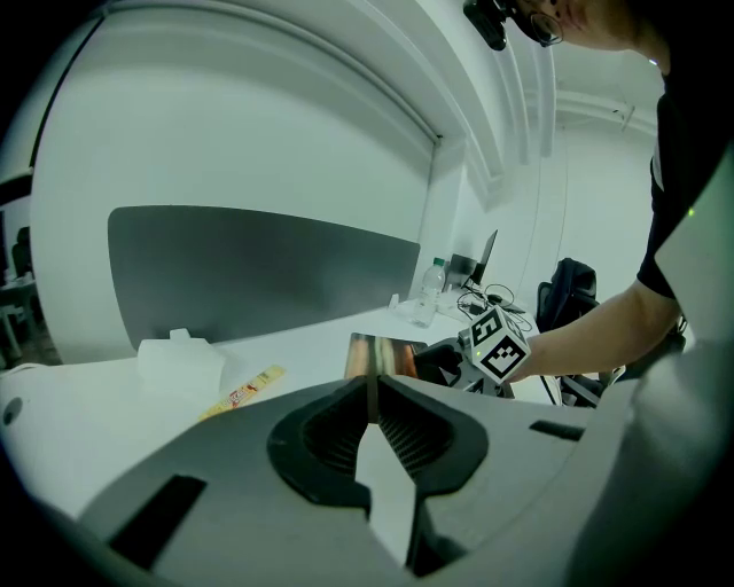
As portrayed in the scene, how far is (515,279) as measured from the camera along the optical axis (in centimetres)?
148.7

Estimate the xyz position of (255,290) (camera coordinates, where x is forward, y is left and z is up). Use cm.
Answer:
(29.3, 21.1, 0.4)

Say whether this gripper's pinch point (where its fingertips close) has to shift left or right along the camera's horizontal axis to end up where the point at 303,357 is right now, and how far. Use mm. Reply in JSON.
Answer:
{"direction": "left", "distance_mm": 133}

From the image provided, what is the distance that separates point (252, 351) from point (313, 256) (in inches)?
9.03

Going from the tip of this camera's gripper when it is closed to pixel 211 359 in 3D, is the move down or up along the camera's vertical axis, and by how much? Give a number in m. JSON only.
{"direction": "down", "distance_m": 0.045}

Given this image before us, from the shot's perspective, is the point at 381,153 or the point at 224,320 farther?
the point at 381,153

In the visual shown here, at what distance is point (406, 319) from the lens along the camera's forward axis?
22.61 inches

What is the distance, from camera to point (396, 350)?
393mm

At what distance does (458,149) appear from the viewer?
0.839 meters

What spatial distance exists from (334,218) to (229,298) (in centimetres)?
49.9

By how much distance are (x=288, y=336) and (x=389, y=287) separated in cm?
36.6

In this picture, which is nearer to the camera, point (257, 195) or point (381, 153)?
point (257, 195)

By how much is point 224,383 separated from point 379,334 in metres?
0.352

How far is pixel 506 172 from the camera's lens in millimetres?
1349

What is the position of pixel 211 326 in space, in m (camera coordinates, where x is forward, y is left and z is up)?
(0.249, 0.283, -0.061)

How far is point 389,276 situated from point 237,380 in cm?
49.2

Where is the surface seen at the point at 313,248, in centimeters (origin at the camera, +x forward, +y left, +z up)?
(34.9, 11.3, 9.4)

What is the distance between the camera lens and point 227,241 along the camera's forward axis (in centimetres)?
22.8

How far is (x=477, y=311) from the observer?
0.636 metres

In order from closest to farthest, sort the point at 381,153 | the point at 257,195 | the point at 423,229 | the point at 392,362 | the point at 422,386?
the point at 422,386, the point at 392,362, the point at 257,195, the point at 381,153, the point at 423,229

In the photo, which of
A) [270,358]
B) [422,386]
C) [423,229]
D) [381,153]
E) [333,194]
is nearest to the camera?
[422,386]

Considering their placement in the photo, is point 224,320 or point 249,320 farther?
point 249,320

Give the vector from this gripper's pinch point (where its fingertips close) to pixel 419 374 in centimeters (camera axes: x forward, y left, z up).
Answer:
(21.2, -9.5, -11.1)

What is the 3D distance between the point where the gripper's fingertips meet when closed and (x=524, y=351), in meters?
0.217

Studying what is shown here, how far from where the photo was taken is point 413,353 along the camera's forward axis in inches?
15.34

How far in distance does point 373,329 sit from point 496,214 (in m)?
1.949

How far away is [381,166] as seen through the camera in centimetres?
70.4
